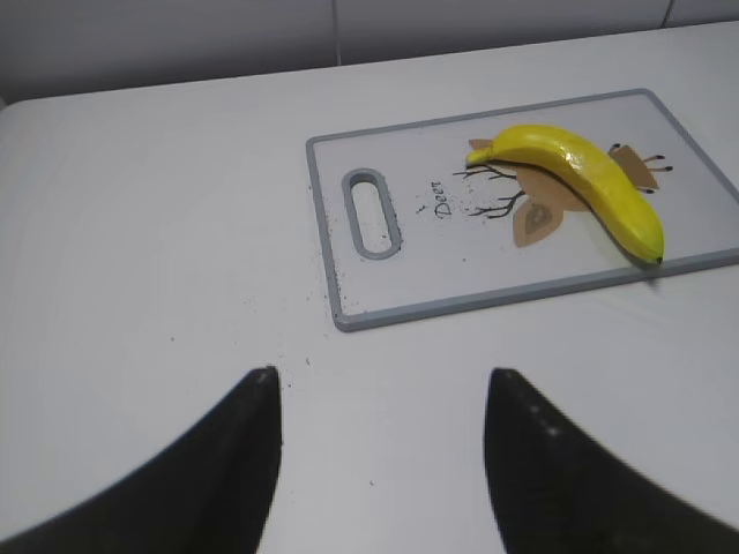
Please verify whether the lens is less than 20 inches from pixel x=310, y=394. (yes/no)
yes
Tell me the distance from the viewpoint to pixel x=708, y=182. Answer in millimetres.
In this image, the depth of pixel x=708, y=182 is roughly 504 millimetres.
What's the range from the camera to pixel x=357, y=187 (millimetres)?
The distance between the lens and pixel x=357, y=187 is 525 millimetres.
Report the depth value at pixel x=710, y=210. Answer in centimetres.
The estimated depth of pixel x=710, y=210 from the camera is 48 centimetres.
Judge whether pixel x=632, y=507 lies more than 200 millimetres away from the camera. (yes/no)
no
